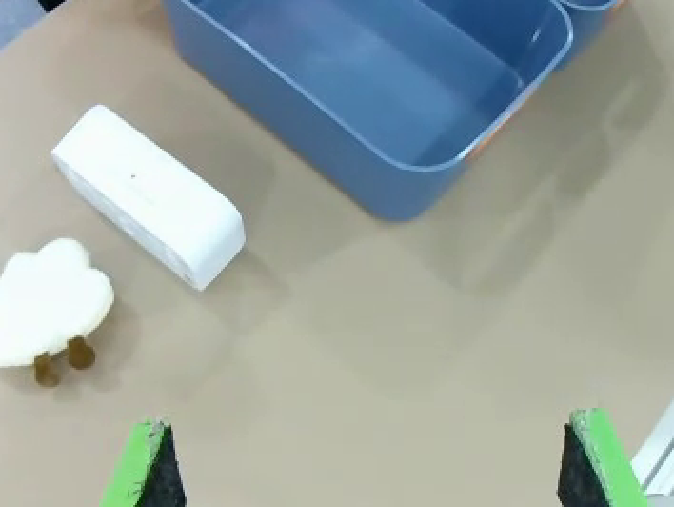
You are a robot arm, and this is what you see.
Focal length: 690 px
[request] what is distance of pixel [657, 101] to the camera
Roughly is fine. Use a full sentence.
[reply] As far as I can tell, pixel [657, 101] is 571 millimetres from the camera.
[request] what is distance of pixel [296, 239] to the camera
Roughly is fine. Use a full sentence.
[reply] As far as I can tell, pixel [296, 239] is 495 millimetres from the camera.
[request] what is distance of pixel [40, 345] to the camera
Roughly is fine. Use a full sentence.
[reply] As far as I can tell, pixel [40, 345] is 423 millimetres from the camera.
[request] what is distance of pixel [507, 79] to the camera
Roughly is fine. Use a full sentence.
[reply] As far as I can tell, pixel [507, 79] is 550 millimetres from the camera.
[request] what is distance of pixel [614, 403] to the camera
Roughly is fine. Use a full sentence.
[reply] As far as I can tell, pixel [614, 403] is 469 millimetres from the camera.
[request] what is distance of pixel [553, 353] to the camera
Roughly is fine. Use a full sentence.
[reply] As far as I can tell, pixel [553, 353] is 478 millimetres from the camera.
